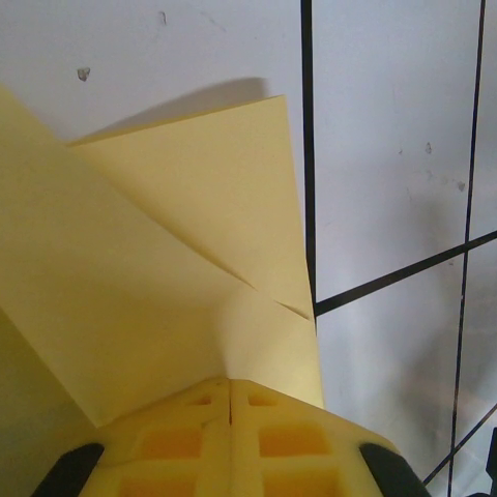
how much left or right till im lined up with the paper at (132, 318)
left: 0.018 m
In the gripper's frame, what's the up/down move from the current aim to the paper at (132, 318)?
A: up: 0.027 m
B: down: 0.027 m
A: up: 0.027 m
